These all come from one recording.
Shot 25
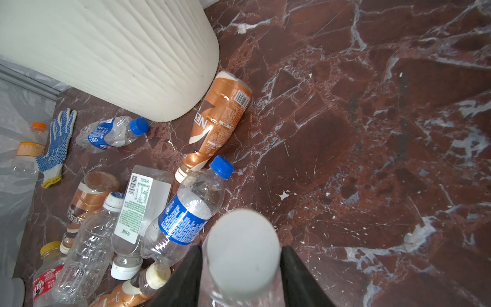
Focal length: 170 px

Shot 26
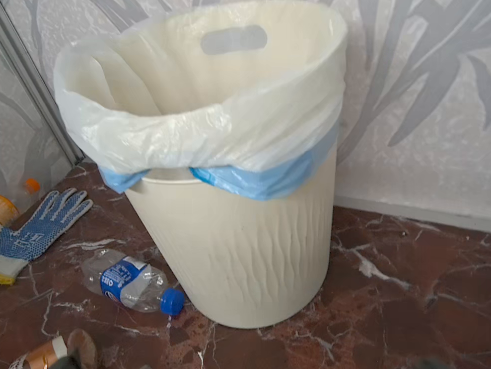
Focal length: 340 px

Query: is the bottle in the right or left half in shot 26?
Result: Left.
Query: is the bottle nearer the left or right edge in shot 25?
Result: Left.
